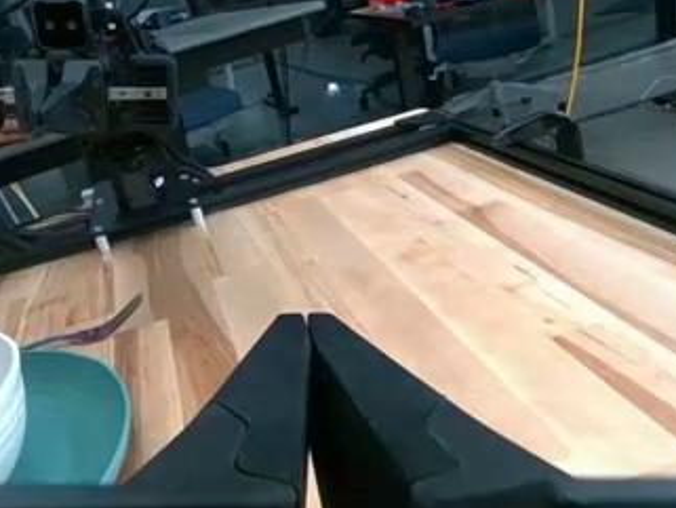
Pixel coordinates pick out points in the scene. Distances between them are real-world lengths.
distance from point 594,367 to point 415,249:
21 centimeters.
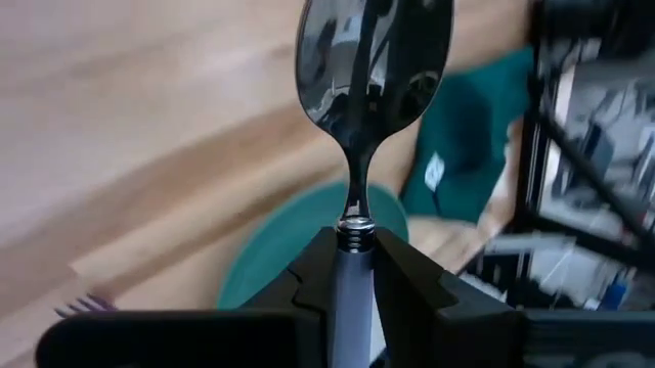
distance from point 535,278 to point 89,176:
95 centimeters.
